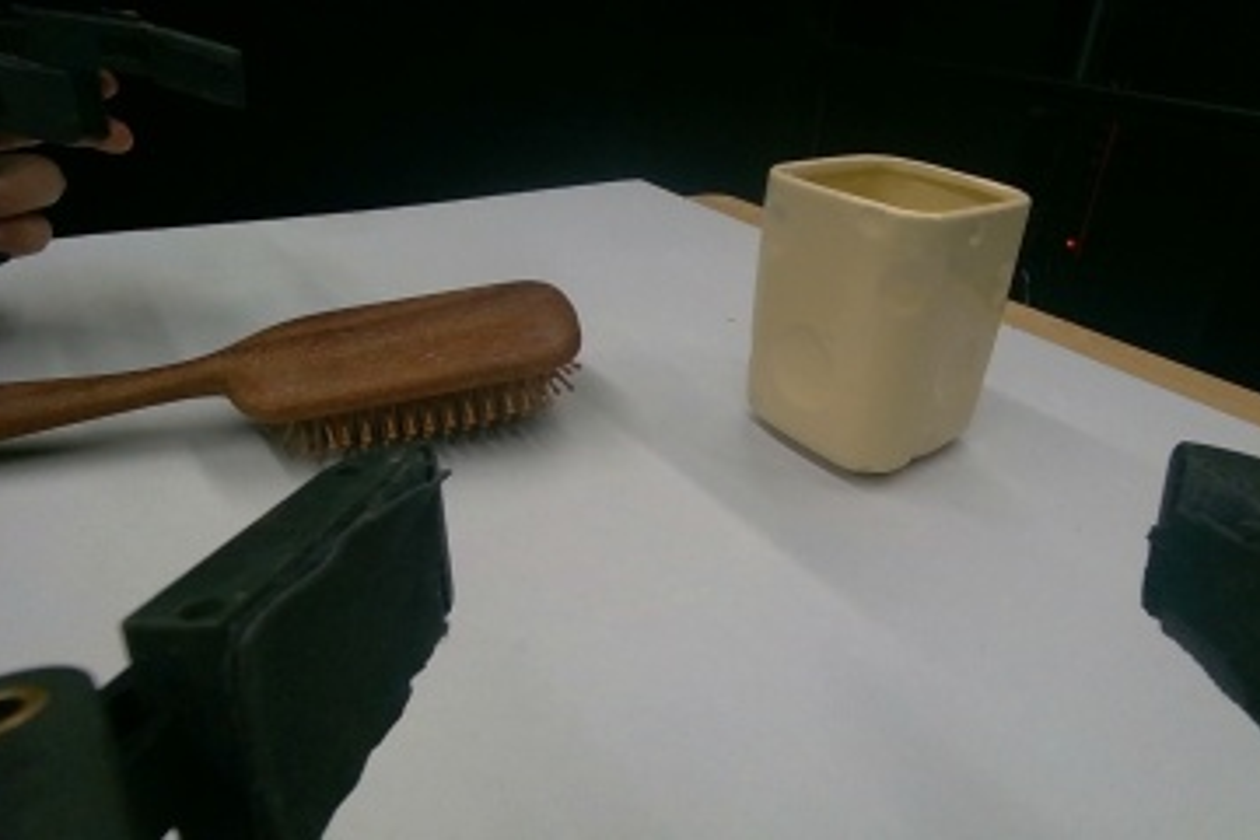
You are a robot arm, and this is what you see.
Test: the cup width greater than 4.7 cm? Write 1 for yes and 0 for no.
1
